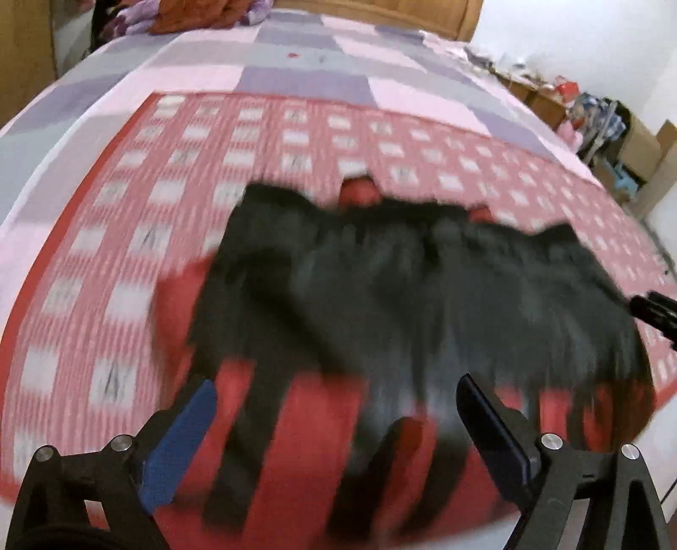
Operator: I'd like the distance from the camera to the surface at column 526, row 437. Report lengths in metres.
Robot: It's roughly 0.059 m from the lens.
